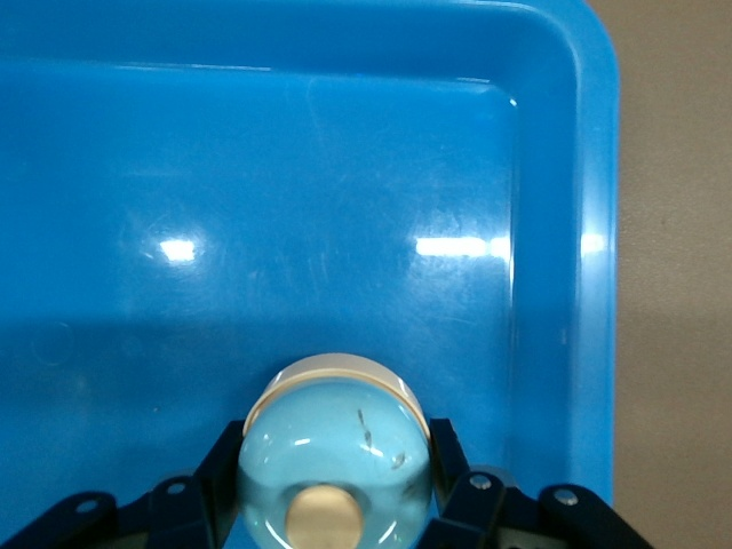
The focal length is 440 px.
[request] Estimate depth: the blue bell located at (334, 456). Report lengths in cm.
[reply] Somewhere near 11.8cm.
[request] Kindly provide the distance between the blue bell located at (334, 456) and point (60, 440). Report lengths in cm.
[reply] approx 11.7cm
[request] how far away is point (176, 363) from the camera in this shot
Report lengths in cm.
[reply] 16.6cm, roughly.
